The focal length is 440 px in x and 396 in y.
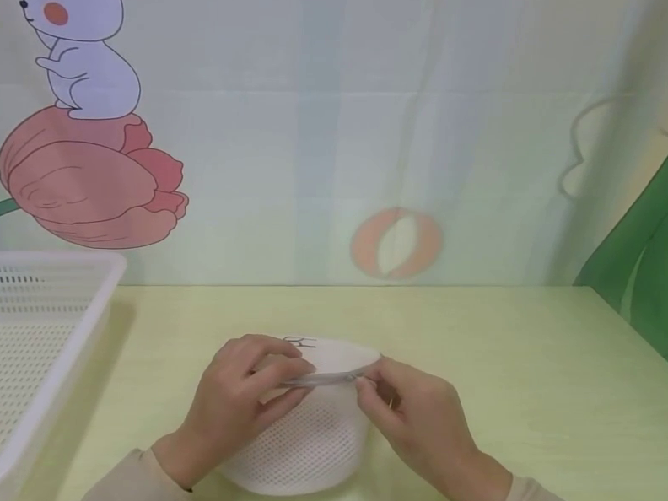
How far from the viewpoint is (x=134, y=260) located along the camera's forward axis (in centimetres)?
65.7

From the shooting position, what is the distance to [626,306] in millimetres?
682

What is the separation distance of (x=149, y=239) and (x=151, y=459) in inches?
14.69

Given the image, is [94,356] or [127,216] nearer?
[94,356]

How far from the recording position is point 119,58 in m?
0.475

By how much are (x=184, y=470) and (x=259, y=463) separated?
0.270 ft

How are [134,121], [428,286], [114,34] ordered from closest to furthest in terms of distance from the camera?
[114,34] → [134,121] → [428,286]

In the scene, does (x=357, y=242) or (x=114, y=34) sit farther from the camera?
(x=357, y=242)

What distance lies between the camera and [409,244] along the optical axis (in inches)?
27.04

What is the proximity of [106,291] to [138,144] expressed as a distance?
0.682ft

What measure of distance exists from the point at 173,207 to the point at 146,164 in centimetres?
7.5

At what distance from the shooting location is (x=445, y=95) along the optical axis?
0.557 metres

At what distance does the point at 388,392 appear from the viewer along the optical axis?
373mm

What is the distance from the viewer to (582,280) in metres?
0.760

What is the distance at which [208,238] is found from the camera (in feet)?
2.085

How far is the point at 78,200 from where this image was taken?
1.901 feet

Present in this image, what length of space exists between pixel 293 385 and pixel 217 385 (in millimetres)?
66

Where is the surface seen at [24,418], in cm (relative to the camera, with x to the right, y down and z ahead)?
(-25.6, 15.4, 35.7)

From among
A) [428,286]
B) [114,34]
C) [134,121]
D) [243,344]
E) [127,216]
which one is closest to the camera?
[243,344]

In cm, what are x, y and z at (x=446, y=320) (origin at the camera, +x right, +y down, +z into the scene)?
(16.9, 11.6, 67.1)

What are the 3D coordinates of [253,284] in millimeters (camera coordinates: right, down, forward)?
(-129, 60, 694)

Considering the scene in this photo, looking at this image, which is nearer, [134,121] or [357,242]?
[134,121]

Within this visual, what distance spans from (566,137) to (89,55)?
60.6 cm
